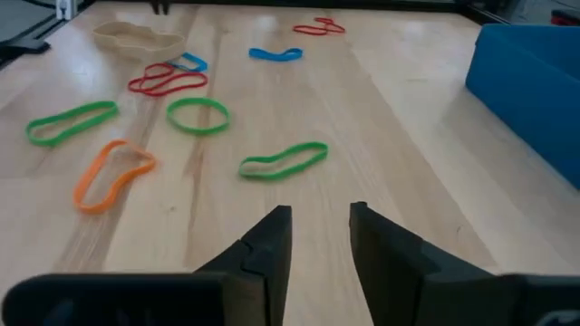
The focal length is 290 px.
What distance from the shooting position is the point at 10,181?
0.208 metres

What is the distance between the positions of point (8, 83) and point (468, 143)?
1.535ft

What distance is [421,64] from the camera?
40.9cm

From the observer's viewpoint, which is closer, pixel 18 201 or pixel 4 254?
pixel 4 254

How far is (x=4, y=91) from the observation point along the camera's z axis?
0.956 feet

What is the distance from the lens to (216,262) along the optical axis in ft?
0.213

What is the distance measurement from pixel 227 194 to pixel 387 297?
15.8 cm

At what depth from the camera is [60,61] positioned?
1.135 ft

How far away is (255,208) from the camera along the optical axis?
0.206 metres

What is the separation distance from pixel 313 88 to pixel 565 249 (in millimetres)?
259

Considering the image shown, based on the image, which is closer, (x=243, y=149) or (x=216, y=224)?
(x=216, y=224)

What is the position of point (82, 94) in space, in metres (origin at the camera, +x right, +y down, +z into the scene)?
(-0.212, -0.071, 0.296)

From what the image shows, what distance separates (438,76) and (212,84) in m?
0.289

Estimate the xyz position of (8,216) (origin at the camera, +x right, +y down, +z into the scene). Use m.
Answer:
(-0.181, 0.034, 0.187)

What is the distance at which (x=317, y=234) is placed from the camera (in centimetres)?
19.5

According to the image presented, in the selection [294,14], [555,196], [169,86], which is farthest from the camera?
[294,14]

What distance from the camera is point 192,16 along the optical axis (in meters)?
0.495
